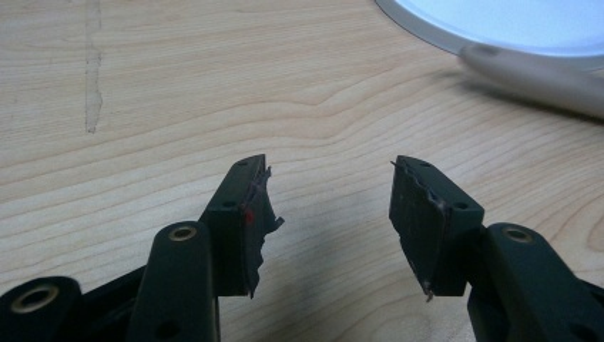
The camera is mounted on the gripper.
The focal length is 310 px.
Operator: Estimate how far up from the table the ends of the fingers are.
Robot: ~29 mm
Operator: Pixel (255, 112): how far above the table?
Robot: ~0 mm
